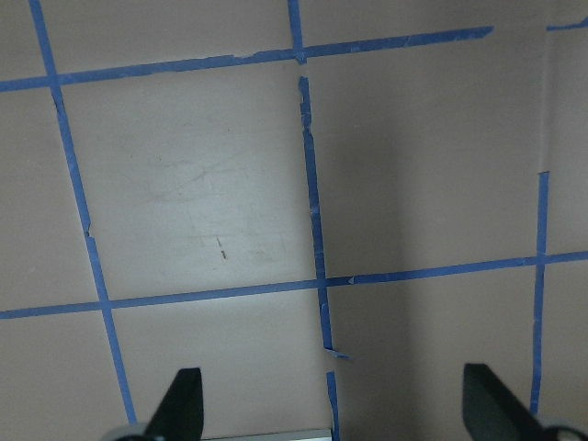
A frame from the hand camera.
**Question:** how far away is point (134, 142) from the camera in this shot
**Answer:** 42.7 centimeters

**Question:** Of the two, point (10, 344) and point (45, 51), which is closest to the camera?
**Answer:** point (45, 51)

**Question:** Quick sanity check: point (107, 226) more than 60 centimeters out from the camera? Return a boolean.
**Answer:** false

**Question:** If I drew a straight line from point (560, 264) to point (134, 142), how long would it be?
**Answer:** 47.2 centimeters

**Question:** Find the distance between point (243, 325) and the camera.
**Answer:** 48.1 centimeters

**Question:** Is point (310, 288) out past 20 centimeters from the camera? Return a boolean.
**Answer:** true

**Question:** Estimate how far from the lens point (560, 264) is.
**Answer:** 46.7 centimeters

